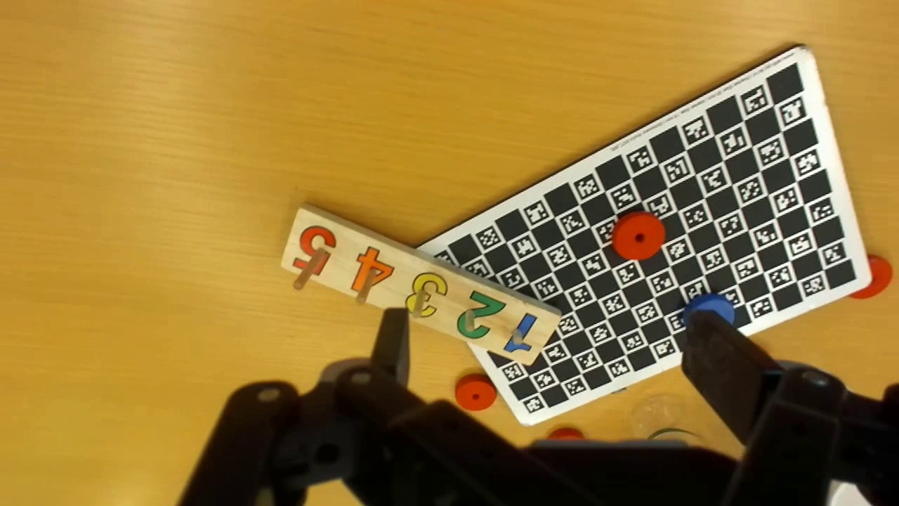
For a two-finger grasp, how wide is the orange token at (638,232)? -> 0.038 meters wide.
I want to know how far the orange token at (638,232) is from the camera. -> Estimated at 0.373 meters.
